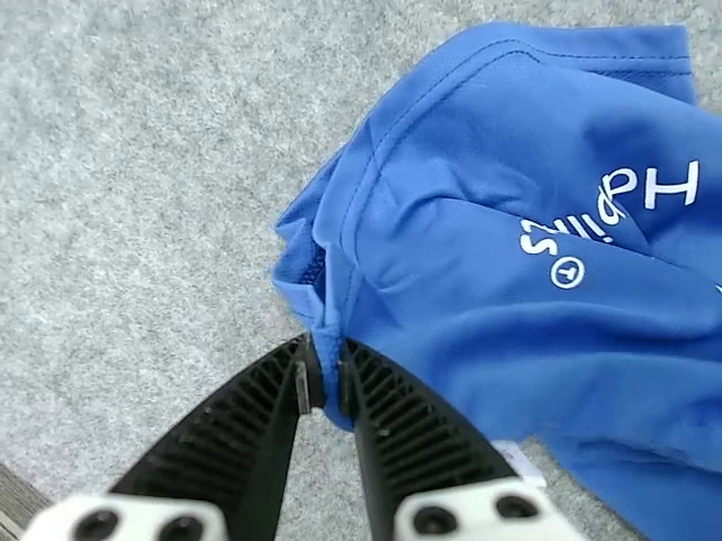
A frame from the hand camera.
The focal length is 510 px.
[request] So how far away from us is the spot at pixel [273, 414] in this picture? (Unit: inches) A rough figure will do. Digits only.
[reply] 4
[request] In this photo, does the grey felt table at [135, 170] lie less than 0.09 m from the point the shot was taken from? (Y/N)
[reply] N
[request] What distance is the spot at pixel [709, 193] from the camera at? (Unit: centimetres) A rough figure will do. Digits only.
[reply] 18
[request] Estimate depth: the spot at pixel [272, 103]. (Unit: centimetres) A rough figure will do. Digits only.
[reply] 20
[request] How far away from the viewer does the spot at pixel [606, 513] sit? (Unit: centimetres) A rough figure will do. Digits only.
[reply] 23
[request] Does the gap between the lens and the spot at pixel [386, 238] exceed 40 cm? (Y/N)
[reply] N
